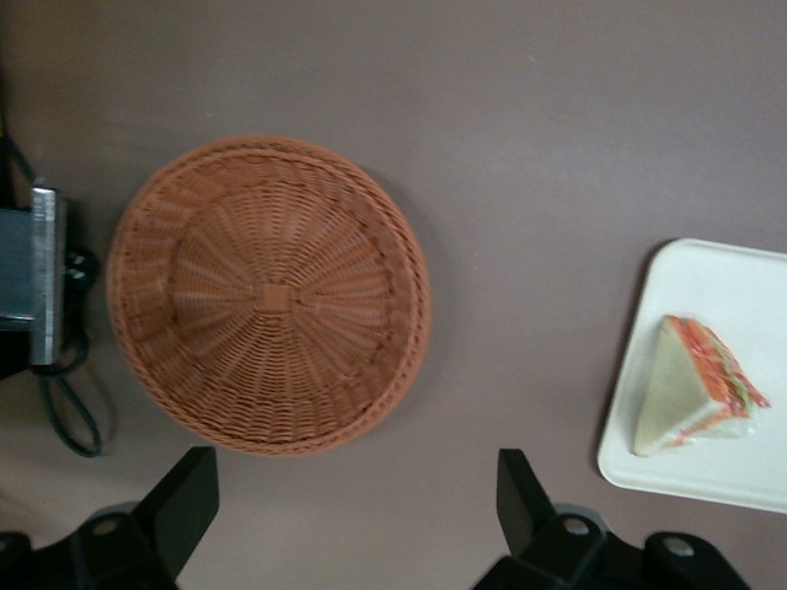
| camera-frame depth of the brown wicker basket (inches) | 18.3 |
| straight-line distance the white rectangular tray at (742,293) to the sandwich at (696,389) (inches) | 5.2 |
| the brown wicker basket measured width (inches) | 11.4 |
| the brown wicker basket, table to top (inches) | 2.3 |
